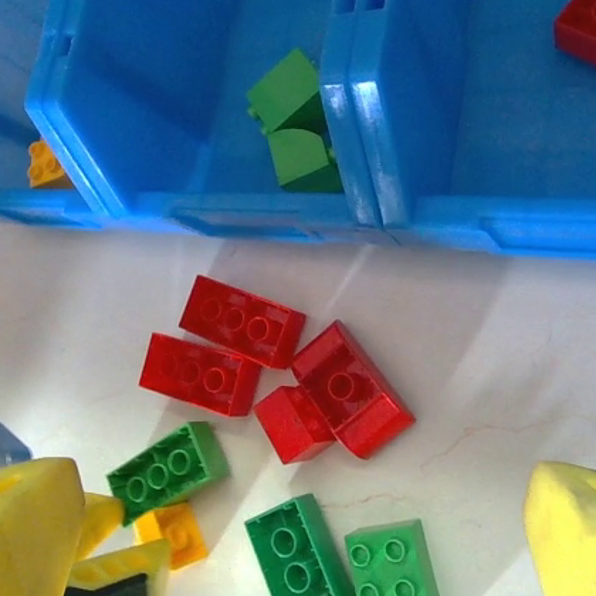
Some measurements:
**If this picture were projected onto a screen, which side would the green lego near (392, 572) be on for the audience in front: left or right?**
right

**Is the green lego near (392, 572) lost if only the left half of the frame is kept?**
yes

